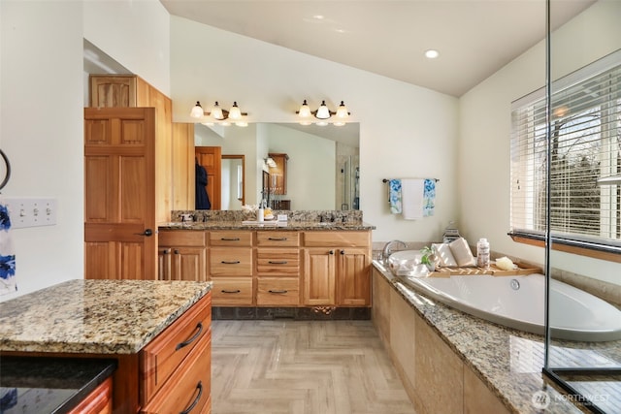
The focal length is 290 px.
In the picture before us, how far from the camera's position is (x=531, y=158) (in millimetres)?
2189

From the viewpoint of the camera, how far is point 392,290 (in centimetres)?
199

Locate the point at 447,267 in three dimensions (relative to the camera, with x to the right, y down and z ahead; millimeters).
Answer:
(1143, 501, 2375)

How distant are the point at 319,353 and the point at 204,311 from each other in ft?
4.40

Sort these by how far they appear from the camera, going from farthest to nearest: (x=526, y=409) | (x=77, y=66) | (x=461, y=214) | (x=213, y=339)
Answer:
1. (x=461, y=214)
2. (x=213, y=339)
3. (x=77, y=66)
4. (x=526, y=409)

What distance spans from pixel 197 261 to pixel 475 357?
2.31 metres

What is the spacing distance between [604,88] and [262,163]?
8.78 feet

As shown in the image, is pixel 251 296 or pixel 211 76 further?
pixel 211 76

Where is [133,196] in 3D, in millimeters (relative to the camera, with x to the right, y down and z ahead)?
(-1506, -91, 2428)

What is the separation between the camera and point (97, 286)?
106cm

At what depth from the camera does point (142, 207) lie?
2.43m

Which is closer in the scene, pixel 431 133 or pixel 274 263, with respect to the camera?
pixel 274 263

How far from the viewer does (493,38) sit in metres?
2.10

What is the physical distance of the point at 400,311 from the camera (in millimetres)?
1801

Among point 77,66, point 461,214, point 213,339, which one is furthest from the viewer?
point 461,214

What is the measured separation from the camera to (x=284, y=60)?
308cm

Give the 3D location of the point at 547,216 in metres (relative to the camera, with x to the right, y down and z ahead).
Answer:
(0.87, 0.04, 1.04)

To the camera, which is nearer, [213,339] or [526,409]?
[526,409]

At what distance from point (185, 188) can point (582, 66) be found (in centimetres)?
322

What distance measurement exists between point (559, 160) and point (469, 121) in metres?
1.96

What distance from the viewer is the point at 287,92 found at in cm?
311

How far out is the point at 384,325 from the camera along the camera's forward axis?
2.17 meters

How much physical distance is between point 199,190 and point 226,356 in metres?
1.79
